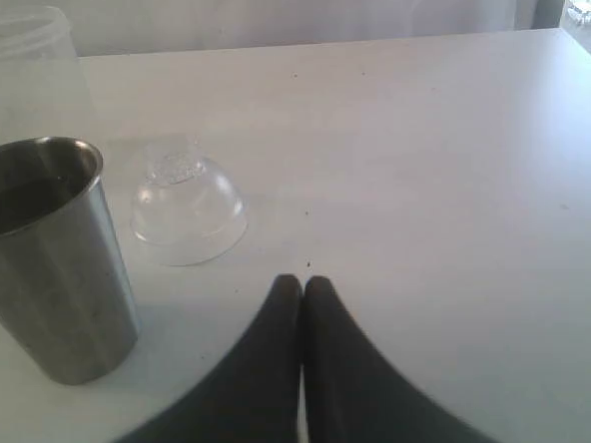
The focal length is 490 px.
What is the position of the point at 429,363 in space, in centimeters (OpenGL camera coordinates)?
(7.8, -8.3, -29.3)

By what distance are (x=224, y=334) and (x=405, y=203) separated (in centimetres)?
18.7

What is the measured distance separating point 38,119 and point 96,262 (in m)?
0.26

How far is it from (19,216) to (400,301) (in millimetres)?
238

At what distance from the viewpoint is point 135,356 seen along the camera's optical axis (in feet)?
1.04

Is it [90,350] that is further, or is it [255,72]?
[255,72]

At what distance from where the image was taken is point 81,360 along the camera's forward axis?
0.29 metres

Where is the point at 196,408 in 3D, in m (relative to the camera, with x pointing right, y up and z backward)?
(-0.013, -0.025, -0.067)

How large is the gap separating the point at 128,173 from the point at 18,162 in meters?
0.22

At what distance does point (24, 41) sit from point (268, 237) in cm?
26.5

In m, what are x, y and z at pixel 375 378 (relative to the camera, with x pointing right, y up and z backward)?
(0.012, -0.024, -0.076)

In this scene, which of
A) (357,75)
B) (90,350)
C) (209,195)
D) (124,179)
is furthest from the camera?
(357,75)

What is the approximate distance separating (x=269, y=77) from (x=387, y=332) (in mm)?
434

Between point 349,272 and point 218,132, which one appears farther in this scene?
point 218,132

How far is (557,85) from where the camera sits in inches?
21.83

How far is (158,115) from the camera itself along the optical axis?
1.916ft

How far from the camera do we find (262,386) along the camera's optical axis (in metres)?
0.07

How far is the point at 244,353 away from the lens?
83mm

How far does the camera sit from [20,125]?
44.5 centimetres

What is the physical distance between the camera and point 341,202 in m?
0.42

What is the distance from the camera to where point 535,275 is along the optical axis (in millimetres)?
339

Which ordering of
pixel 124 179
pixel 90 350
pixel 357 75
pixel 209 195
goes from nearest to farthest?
pixel 90 350 → pixel 209 195 → pixel 124 179 → pixel 357 75
